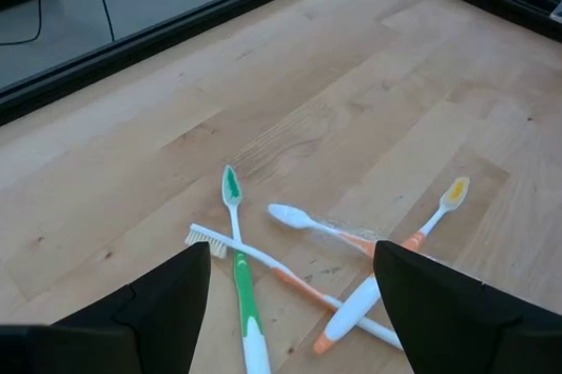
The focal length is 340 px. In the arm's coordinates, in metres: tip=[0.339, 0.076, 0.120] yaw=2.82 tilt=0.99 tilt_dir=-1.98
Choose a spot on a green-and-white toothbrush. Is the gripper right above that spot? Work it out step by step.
Green-and-white toothbrush: at (259, 362)
Where the gripper would land: (251, 341)
Offset right in the image ≈ 0.005 m
Offset up in the image ≈ -0.011 m
Image right, in the arm's axes = (cos(yaw), sin(yaw)) = (cos(2.82), sin(2.82)) = (-0.949, 0.316)
Image up, in the arm's axes = (-sin(yaw), cos(yaw)) = (-0.316, -0.949)
Move = offset right × image right + offset up × image up = 0.005 × (-0.949, 0.316) + (-0.011) × (-0.316, -0.949) = (-0.001, 0.012) m
Goal = tip + move = (0.339, 0.076) + (-0.001, 0.012) = (0.338, 0.088) m
Length of the move = √((-0.001)² + 0.012²) = 0.012 m
Lined up (within 0.02 m)? 0.012 < 0.02, so yes
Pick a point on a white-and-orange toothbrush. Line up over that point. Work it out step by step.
White-and-orange toothbrush: at (360, 301)
Where the gripper would land: (251, 341)
Offset right in the image ≈ 0.069 m
Offset up in the image ≈ 0.024 m
Image right, in the arm's axes = (cos(yaw), sin(yaw)) = (cos(2.82), sin(2.82)) = (-0.949, 0.316)
Image up, in the arm's axes = (-sin(yaw), cos(yaw)) = (-0.316, -0.949)
Move = offset right × image right + offset up × image up = 0.069 × (-0.949, 0.316) + 0.024 × (-0.316, -0.949) = (-0.073, -0.001) m
Goal = tip + move = (0.339, 0.076) + (-0.073, -0.001) = (0.266, 0.075) m
Length of the move = √((-0.073)² + (-0.001)²) = 0.073 m
Lined up already (within 0.02 m)? 0.073 ≥ 0.02, so no
